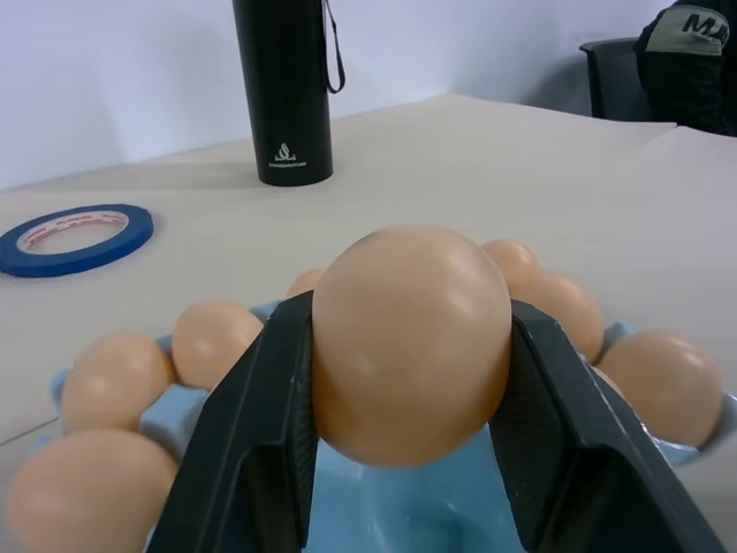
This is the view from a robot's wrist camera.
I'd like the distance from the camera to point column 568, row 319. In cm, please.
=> 17.0
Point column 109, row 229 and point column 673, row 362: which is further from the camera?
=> point column 109, row 229
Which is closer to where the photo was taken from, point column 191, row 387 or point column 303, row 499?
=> point column 303, row 499
